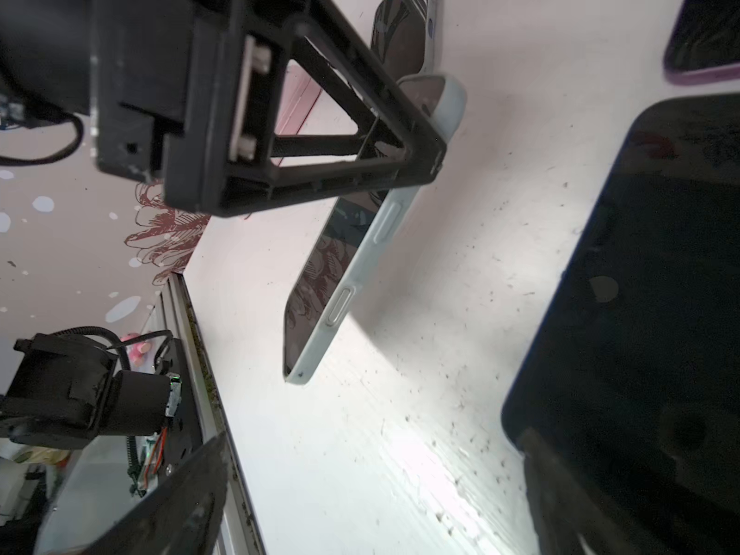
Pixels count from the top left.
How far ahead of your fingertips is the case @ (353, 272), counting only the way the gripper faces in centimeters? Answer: 6.2
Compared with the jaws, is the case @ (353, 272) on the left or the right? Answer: left
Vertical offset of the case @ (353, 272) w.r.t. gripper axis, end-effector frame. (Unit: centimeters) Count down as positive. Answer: -2.6
